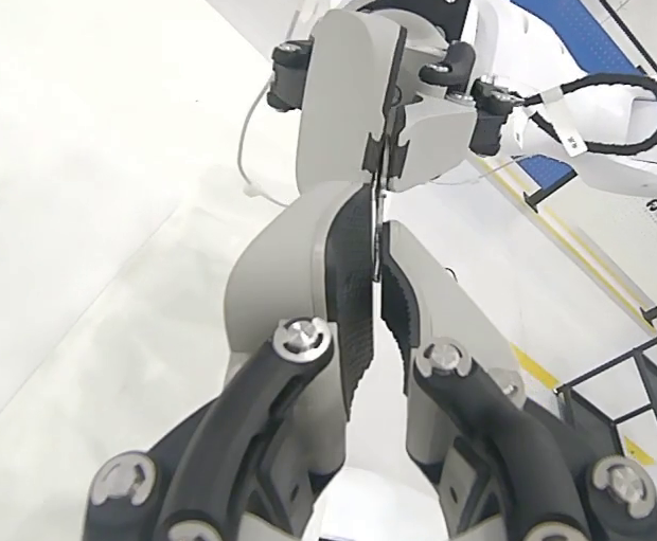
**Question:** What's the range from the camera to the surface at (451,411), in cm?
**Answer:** 9.3 centimeters

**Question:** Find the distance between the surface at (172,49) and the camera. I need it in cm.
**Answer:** 52.0 centimeters

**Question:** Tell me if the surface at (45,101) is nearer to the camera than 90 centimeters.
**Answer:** yes

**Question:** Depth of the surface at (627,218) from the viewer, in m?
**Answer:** 3.798 meters

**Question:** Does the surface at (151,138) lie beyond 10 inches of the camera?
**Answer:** yes

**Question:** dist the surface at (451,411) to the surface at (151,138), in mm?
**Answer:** 403 millimeters

